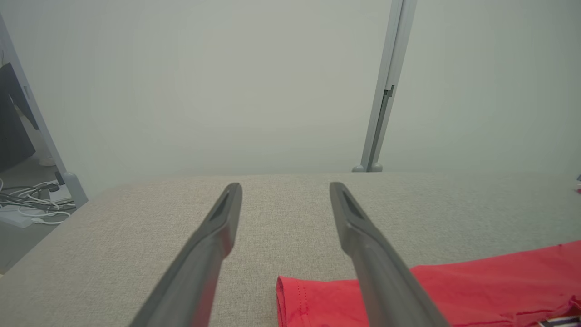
The distance from the camera to the spot at pixel (130, 137) comes out to 64.2 centimeters.
The 3D distance between the spot at pixel (287, 113) and the spot at pixel (352, 84) comes to 20.7 centimeters.
Measured point to point, the spot at pixel (388, 168) and the spot at pixel (372, 184) are 43.8 centimeters apart.
Out of the spot at pixel (352, 84) and the spot at pixel (388, 168), the one further from the camera is the spot at pixel (388, 168).
Behind the spot at pixel (368, 201), at a greater camera distance, sits the spot at pixel (51, 139), by 26.9 centimeters.
